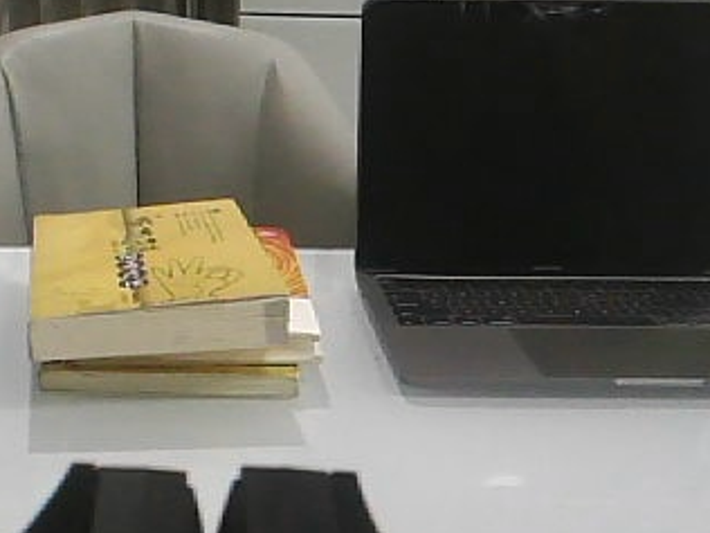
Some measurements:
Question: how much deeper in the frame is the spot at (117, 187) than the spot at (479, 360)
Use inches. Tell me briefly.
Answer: It's 18 inches farther away.

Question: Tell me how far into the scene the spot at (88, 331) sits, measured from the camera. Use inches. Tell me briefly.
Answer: Its depth is about 23 inches.

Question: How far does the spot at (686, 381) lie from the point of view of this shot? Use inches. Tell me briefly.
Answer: Around 27 inches.

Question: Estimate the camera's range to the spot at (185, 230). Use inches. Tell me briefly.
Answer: About 28 inches.

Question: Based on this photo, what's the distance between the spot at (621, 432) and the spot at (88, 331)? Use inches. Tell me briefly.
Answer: I get 12 inches.

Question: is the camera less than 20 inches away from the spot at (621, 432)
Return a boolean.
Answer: false

